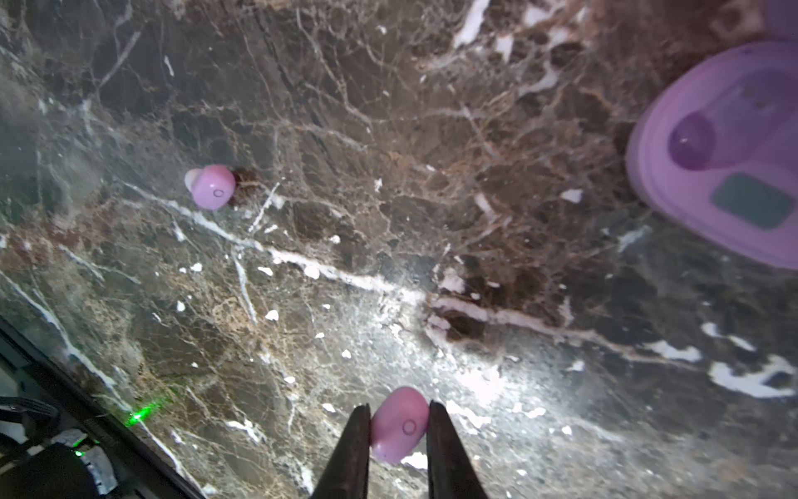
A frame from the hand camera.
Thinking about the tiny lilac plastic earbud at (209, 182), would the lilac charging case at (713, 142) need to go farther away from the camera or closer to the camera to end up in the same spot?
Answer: farther
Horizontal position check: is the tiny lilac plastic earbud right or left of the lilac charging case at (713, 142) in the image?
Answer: left
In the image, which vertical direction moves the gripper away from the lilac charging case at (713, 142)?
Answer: down
